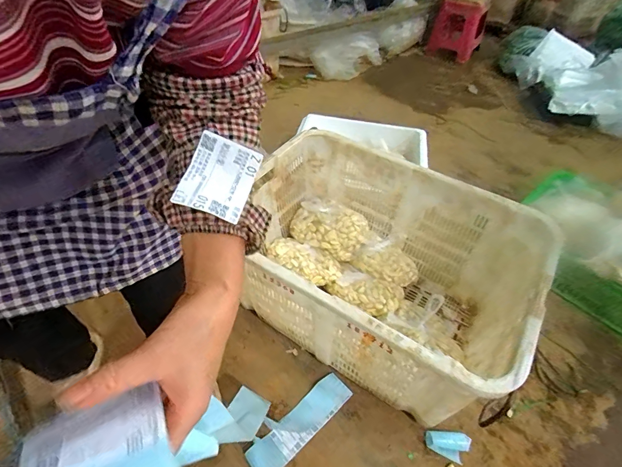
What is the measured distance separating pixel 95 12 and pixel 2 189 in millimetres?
285

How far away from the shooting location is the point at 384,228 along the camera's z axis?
1.10 m

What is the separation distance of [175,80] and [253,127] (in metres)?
0.07

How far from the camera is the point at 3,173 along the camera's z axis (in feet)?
1.13

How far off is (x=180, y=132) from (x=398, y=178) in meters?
0.76

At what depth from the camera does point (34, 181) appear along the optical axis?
14.05 inches

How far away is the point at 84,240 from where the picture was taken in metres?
0.46

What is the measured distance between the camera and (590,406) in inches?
34.55

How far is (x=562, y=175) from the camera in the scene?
1.39m

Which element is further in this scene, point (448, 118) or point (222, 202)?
point (448, 118)

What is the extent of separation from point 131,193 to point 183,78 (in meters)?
0.23

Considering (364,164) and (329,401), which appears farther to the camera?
(364,164)

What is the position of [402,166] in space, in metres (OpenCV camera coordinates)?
(0.243, -0.176, 0.933)

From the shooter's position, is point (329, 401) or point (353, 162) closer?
point (329, 401)

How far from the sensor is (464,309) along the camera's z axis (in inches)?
40.34

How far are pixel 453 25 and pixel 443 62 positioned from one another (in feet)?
0.86

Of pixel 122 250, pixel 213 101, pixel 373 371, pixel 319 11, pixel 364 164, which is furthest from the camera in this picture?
pixel 319 11

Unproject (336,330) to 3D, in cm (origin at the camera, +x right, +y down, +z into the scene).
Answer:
(5.1, 19.7, 71.8)

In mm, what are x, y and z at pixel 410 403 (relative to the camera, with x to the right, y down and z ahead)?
(210, 358, 745)

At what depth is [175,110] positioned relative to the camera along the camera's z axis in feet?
0.91

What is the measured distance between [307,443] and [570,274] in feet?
2.85

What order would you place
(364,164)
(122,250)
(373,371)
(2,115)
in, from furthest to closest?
1. (364,164)
2. (373,371)
3. (122,250)
4. (2,115)

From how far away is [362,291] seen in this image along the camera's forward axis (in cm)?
98.7
